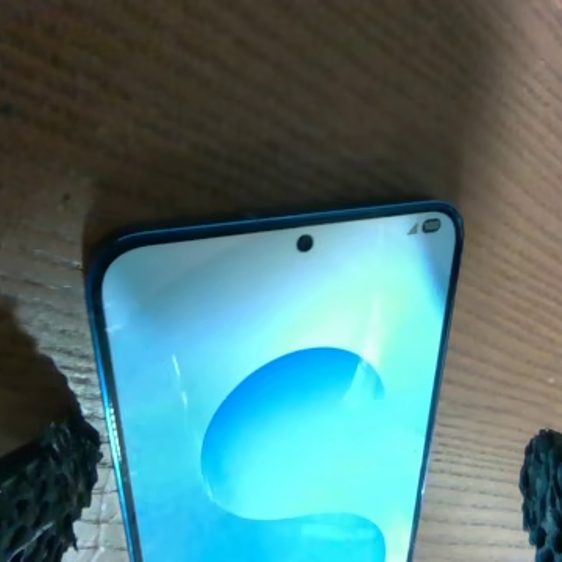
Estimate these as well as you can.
Which way, and how far, should the hand shift sideways to be centered on the phone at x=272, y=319 (centimetres)? -> 0.5 centimeters to the left
How far must the jaws travel forward to reach the level of the phone (centimetres)? -> 1.1 centimeters
From what the wrist cam shows, up or down to be dead-on the phone? -> up
